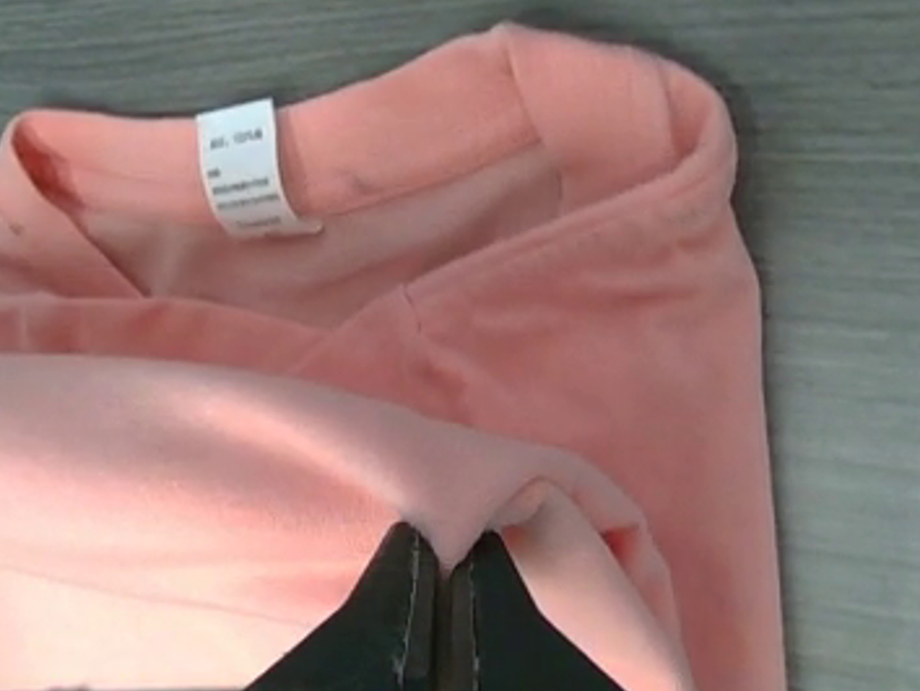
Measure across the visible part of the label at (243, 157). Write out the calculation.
Real span ≈ 3.2 cm
Endpoints: (226, 110), (271, 234)
Span in pixels = √((271 − 226)² + (234 − 110)²) = 132 px
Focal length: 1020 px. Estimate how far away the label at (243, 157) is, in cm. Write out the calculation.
Distance = focal length × real span ÷ span in pixels = 1020 × 3.2 ÷ 132 = 24.7 cm
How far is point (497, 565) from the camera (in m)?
0.121
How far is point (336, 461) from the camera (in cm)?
16.0
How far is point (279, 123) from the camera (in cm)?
24.6
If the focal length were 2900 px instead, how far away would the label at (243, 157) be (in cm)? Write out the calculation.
Distance = focal length × real span ÷ span in pixels = 2900 × 3.2 ÷ 132 = 70.3 cm
